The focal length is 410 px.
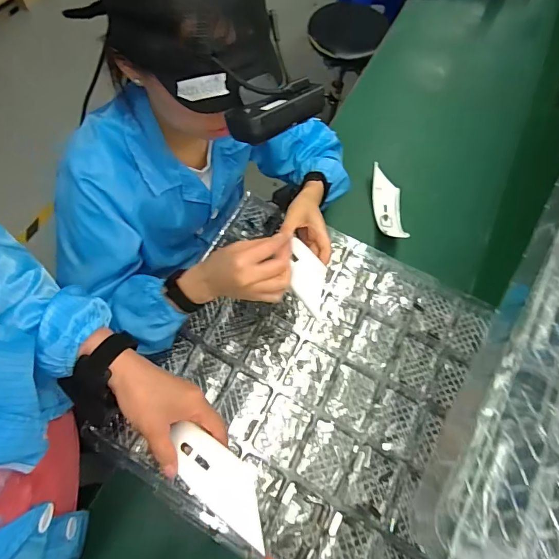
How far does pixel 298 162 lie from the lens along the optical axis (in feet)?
2.42

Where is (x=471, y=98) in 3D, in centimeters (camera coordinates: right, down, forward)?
(47.3, -45.0, 100.5)

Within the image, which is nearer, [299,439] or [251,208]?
[299,439]

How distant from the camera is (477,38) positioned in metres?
1.07

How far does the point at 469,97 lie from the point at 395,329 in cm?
66.8

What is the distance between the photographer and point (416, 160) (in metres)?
0.93

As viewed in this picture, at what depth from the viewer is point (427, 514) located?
613 millimetres

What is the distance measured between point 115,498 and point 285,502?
260 millimetres

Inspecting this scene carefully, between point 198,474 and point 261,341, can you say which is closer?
point 198,474

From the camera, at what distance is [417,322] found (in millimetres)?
723

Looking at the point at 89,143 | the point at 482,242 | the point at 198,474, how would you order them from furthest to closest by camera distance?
the point at 482,242, the point at 89,143, the point at 198,474

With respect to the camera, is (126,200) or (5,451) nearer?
(5,451)

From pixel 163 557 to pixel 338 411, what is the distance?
328mm

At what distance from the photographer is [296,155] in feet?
2.40

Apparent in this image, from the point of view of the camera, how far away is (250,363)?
0.67m

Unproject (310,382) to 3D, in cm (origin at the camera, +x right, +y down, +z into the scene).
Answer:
(4.8, 16.1, 67.4)

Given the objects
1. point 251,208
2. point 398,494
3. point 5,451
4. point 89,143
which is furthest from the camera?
point 251,208

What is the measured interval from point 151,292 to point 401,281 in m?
0.44

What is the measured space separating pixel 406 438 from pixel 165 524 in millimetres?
386

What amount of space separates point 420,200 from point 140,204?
2.111 ft

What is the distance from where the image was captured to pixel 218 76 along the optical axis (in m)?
0.38

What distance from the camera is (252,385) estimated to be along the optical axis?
66.5cm

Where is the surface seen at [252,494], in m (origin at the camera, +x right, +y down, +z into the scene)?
(-0.028, 0.211, 0.426)
